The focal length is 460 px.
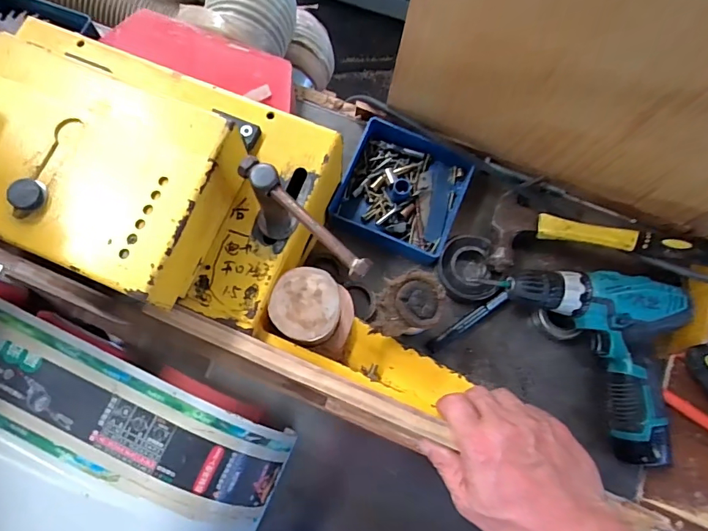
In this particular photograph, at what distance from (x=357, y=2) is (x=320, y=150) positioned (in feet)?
3.860

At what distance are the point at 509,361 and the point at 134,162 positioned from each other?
17.17 inches

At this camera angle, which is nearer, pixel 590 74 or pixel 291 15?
pixel 590 74

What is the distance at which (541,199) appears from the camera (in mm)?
579

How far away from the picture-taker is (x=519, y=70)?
0.447m

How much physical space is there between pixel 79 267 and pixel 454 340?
0.384 meters

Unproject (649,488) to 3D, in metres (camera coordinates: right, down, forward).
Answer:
(0.321, 0.244, 0.525)

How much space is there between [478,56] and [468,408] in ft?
1.066

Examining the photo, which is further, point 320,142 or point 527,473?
point 320,142

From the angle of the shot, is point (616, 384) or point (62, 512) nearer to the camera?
point (62, 512)

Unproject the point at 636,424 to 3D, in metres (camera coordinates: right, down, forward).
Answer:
(0.288, 0.163, 0.492)

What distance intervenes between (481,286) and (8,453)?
0.468m

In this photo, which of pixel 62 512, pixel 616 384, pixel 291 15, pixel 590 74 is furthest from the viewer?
pixel 291 15

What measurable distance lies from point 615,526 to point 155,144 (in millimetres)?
431

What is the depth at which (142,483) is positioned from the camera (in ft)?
1.110

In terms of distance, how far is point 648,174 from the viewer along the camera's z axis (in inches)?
20.59

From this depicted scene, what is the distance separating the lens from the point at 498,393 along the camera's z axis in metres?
0.404

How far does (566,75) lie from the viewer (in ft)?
1.407

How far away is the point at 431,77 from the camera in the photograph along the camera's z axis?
19.33 inches

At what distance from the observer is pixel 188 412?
35.3 cm

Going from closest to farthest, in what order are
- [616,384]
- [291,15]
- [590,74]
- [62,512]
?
[62,512], [590,74], [616,384], [291,15]

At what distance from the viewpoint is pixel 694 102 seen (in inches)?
16.41

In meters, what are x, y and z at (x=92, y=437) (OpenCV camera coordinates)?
(-0.200, 0.132, 0.340)
